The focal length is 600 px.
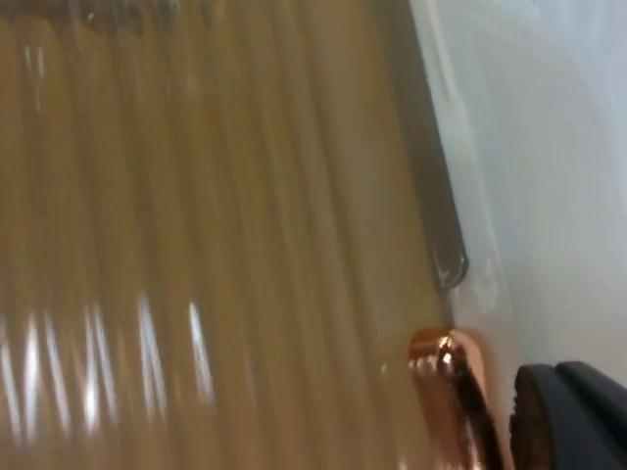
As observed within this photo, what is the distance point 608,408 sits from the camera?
9.8 centimetres

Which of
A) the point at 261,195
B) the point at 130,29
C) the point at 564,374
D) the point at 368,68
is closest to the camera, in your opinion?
the point at 564,374

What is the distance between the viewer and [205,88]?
1.389 feet

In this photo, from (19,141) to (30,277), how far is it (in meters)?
0.090

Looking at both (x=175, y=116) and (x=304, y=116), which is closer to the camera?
(x=304, y=116)

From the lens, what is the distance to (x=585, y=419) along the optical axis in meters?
0.095

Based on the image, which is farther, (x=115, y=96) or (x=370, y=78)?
(x=115, y=96)

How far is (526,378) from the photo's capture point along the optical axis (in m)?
0.115

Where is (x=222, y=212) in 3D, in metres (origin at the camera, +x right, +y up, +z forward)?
(-0.059, 0.021, 0.376)

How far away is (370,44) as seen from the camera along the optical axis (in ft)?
1.059

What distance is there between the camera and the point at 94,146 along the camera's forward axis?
1.285 ft

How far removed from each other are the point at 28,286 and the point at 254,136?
16.9cm

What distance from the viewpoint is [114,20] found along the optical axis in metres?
0.435

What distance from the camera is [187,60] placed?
440mm

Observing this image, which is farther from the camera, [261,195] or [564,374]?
[261,195]

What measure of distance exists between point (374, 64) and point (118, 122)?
0.183 m

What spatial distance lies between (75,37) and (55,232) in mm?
140

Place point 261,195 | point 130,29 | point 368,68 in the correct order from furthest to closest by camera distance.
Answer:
point 130,29 → point 261,195 → point 368,68

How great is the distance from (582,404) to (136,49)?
1.383 feet

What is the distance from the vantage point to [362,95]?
1.093ft

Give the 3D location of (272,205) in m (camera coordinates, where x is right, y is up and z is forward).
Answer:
(-0.028, 0.025, 0.371)

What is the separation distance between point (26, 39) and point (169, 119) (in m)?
0.103

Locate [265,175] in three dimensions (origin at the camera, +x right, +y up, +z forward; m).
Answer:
(-0.032, 0.044, 0.377)
